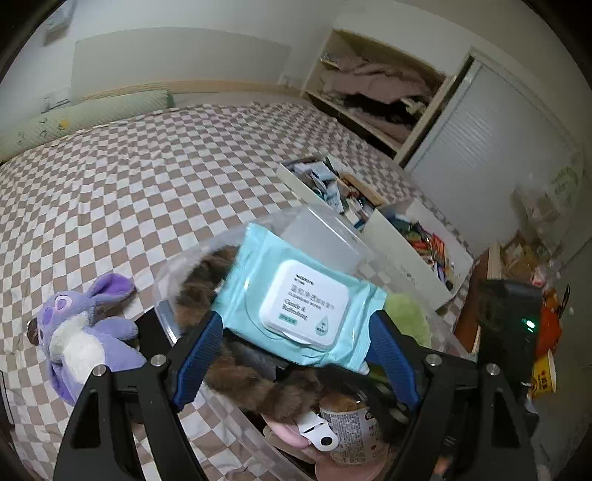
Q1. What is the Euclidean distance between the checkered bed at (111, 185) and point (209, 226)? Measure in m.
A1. 0.316m.

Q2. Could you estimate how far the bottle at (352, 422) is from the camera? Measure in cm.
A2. 16.0cm.

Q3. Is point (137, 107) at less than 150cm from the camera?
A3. Yes.

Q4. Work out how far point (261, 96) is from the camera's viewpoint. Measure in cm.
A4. 105.8cm.

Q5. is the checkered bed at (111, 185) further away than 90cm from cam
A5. No.

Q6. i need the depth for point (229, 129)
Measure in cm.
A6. 76.3cm.

